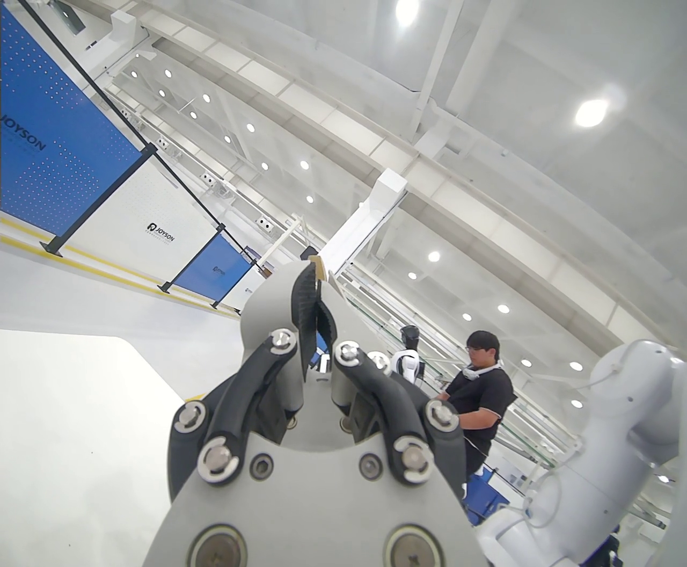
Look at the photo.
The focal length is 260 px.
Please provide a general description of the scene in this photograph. The photograph shows a tilted view from a robotic gripper inside a bright, white industrial hall with ceiling lights and overhead beams. A person in a black shirt stands to the right near a white robotic arm. Blue and white barrier panels line the left side.
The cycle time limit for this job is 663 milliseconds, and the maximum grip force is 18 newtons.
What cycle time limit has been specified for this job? 663 milliseconds
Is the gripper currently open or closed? The gripper appears to be closed, or very nearly so.
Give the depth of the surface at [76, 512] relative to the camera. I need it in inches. Roughly 9.5 inches.
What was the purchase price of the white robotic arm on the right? The price of the robotic arm cannot be determined from the photograph.
